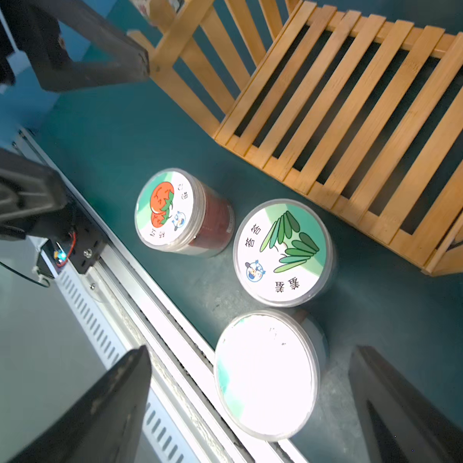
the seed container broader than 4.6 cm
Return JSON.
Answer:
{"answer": true}
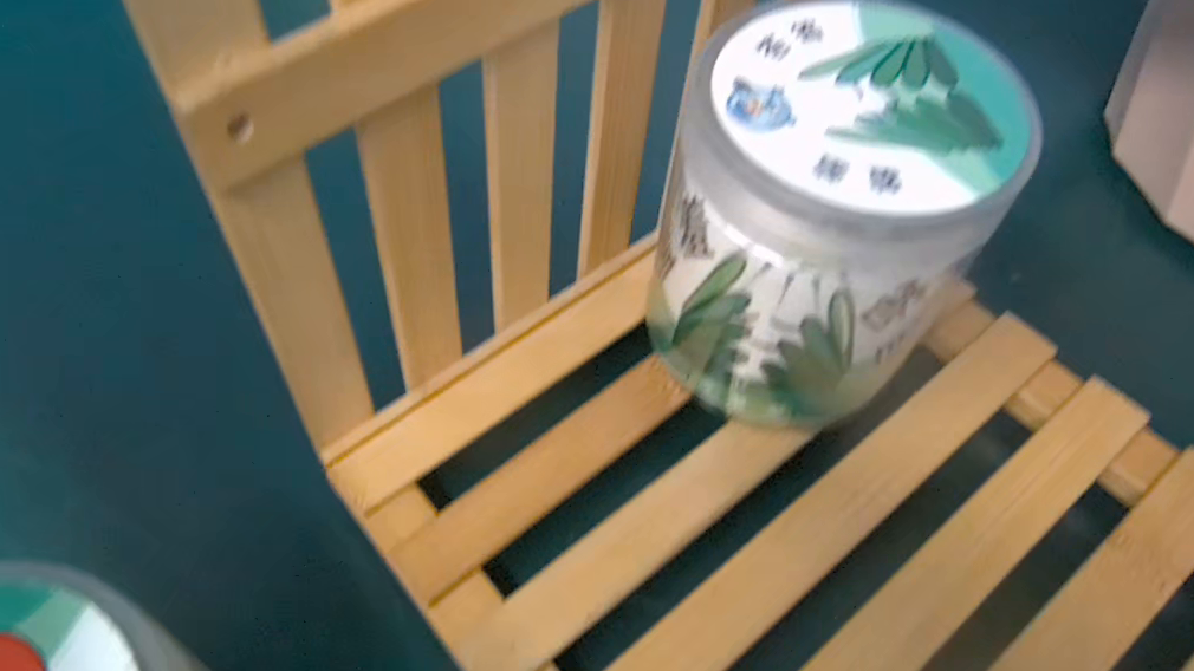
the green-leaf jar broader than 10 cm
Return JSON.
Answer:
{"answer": false}
